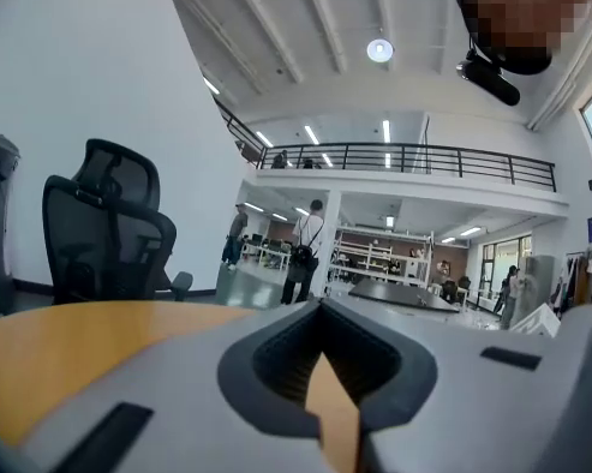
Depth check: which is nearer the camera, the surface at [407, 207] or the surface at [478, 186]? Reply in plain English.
From the camera's viewpoint, the closer of the surface at [407, 207] and the surface at [478, 186] is the surface at [478, 186].

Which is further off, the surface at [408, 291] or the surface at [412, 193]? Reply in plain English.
In this photo, of the surface at [408, 291] and the surface at [412, 193], the more distant one is the surface at [412, 193].

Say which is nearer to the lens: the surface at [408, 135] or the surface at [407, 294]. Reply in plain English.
Measured from the camera, the closer of the surface at [408, 135] and the surface at [407, 294] is the surface at [407, 294].

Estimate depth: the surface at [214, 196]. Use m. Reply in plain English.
The depth at the surface at [214, 196] is 2.2 m.

